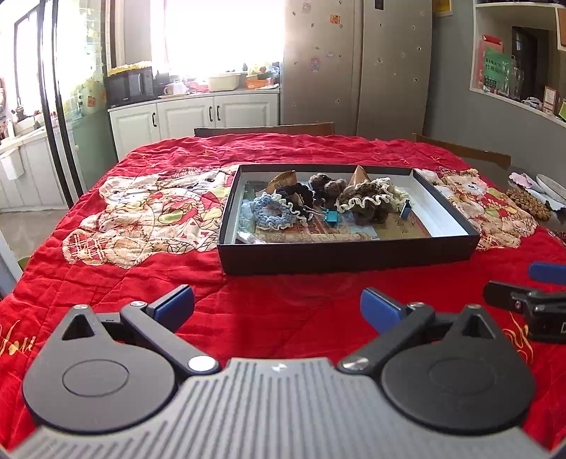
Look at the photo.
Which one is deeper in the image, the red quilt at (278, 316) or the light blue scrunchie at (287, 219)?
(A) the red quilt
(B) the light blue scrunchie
(B) the light blue scrunchie

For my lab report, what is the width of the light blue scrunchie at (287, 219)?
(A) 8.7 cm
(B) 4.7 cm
(B) 4.7 cm

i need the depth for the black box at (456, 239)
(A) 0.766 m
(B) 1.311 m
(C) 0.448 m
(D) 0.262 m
(D) 0.262 m

